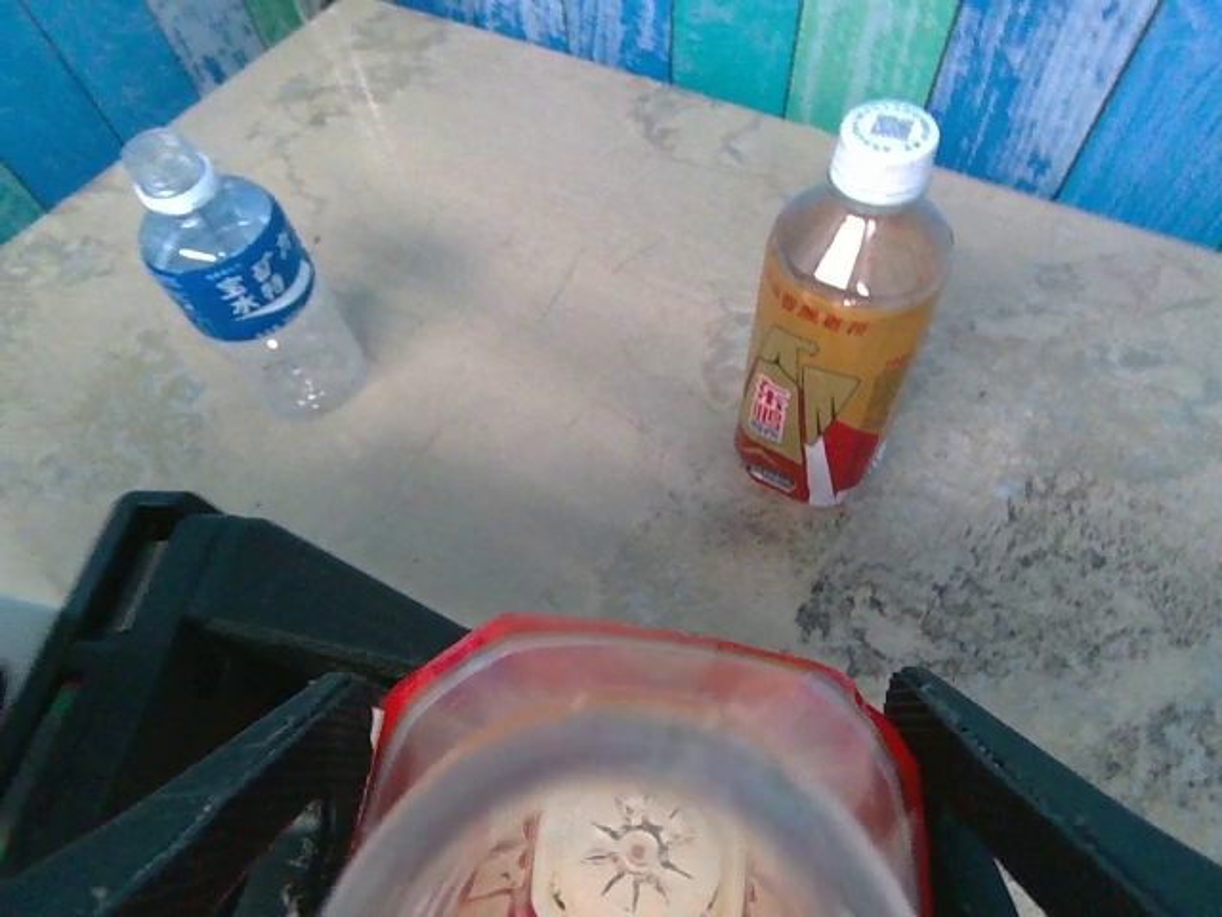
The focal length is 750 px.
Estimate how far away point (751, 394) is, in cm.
32.4
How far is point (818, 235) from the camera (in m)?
0.25
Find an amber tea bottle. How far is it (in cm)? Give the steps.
Pixel: (860, 247)
Edge pixels: (764, 269), (926, 327)
Size in the image = sqrt((926 - 764)**2 + (327 - 269)**2) = 172 px
Actual size ~ 6.0 cm
Distance from the camera = focal length * actual size / size in the image = 750 * 6.0 / 172 = 26.2 cm
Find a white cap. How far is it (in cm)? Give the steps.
Pixel: (888, 134)
Edge pixels: (872, 205), (898, 102)
Size in the image = sqrt((898 - 872)**2 + (205 - 102)**2) = 106 px
Actual size ~ 3.3 cm
Distance from the camera = focal length * actual size / size in the image = 750 * 3.3 / 106 = 23.3 cm
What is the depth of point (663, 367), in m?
0.42
